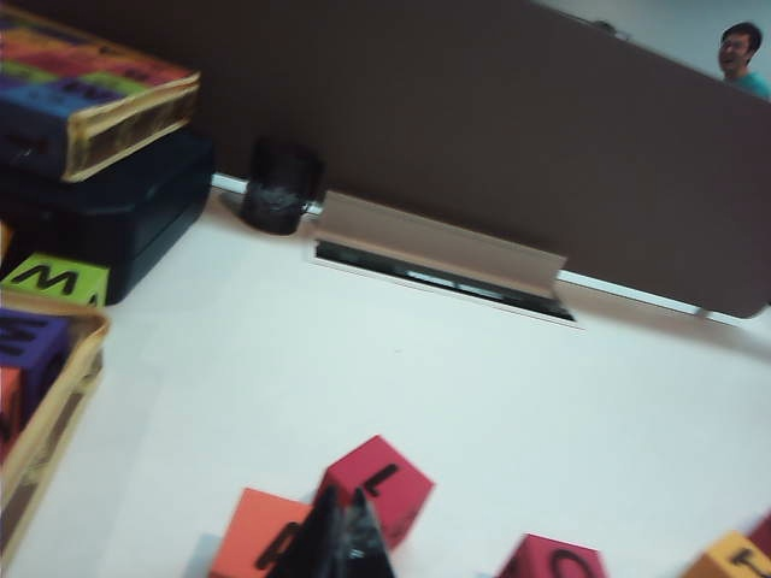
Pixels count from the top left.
Operator: State whether the H-topped yellow block @ column 731, row 556 lies to the right or left of the red block @ column 539, row 556 as seen in the image.
Robot: right
Operator: Would a person carrying the red block @ column 539, row 556 over to the orange block @ column 266, row 520 have to move it toward the right or the left side of the photo?
Robot: left
Operator: To put the green block @ column 65, row 279 where the H-topped yellow block @ column 731, row 556 is, should it go right or left in the photo?
Robot: right
